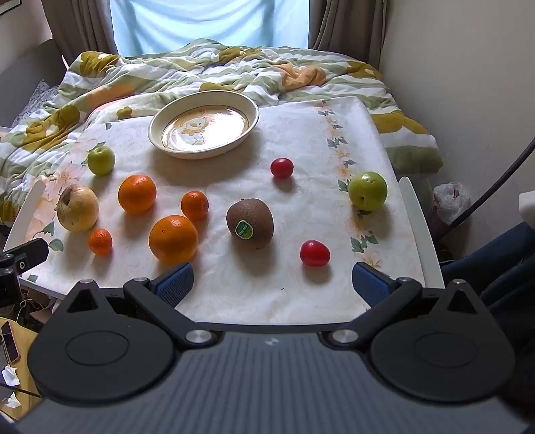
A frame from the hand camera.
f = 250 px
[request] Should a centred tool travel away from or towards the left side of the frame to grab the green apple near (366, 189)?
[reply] away from
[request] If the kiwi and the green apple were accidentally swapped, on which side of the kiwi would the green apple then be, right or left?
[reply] left
